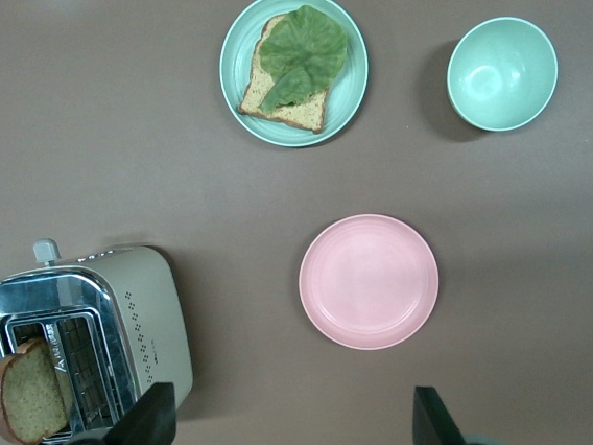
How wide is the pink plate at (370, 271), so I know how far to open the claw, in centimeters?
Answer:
About 20.1 cm
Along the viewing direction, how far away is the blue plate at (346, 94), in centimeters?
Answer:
About 55.1 cm
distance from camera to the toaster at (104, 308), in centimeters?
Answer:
About 43.9 cm
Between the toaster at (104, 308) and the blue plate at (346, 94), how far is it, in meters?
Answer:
About 0.403 m
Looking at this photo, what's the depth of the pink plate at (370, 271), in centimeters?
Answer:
About 59.7 cm
